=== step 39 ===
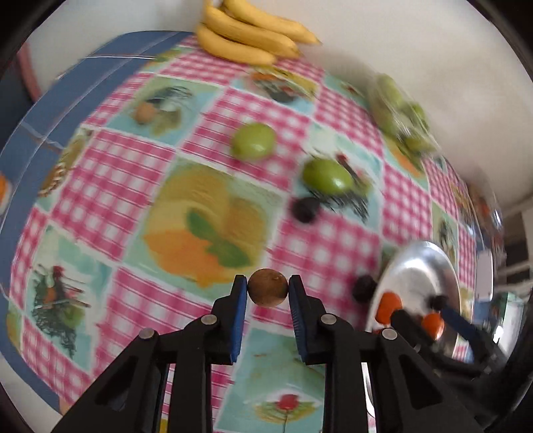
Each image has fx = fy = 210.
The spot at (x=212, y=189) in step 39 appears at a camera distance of 18.4 cm.
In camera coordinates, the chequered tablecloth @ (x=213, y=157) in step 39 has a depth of 19.4 cm.
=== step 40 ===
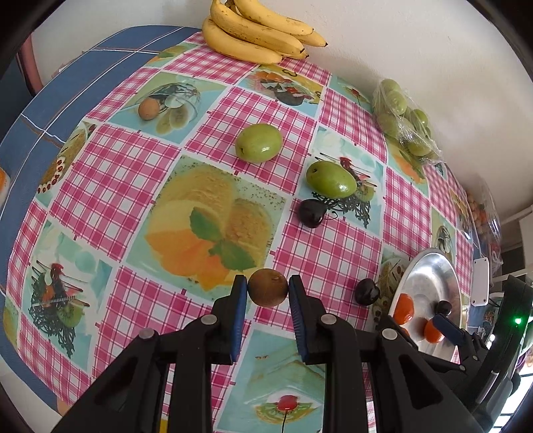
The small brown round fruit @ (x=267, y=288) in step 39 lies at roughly 11.7 cm from the camera.
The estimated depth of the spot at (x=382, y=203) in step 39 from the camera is 23.3 cm.
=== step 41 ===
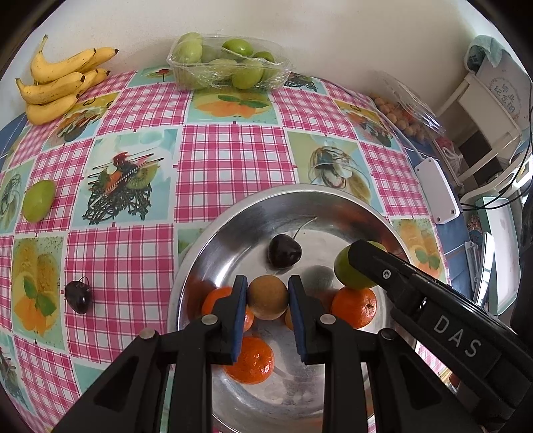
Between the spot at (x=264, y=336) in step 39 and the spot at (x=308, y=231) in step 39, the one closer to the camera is the spot at (x=264, y=336) in step 39.
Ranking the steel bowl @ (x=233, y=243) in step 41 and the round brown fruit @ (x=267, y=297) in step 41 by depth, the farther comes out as the steel bowl.
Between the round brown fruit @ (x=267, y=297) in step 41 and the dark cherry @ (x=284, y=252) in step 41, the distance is 5.8 cm.
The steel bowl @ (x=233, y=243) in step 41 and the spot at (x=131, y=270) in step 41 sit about 9.2 cm from each other.
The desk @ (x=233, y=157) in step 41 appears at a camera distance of 20.4 cm.
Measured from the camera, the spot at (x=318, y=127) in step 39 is 24.1 cm away.
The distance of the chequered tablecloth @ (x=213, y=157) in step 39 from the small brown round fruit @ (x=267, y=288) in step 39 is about 14.3 cm.
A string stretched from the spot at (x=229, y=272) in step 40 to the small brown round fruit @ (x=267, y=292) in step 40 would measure 5.8 cm.
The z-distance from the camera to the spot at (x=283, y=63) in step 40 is 28.0 cm.
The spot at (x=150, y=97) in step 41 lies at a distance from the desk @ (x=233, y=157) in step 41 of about 18.0 cm.
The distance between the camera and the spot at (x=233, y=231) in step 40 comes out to 17.7 cm.
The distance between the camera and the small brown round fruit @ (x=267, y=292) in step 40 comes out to 11.7 cm.
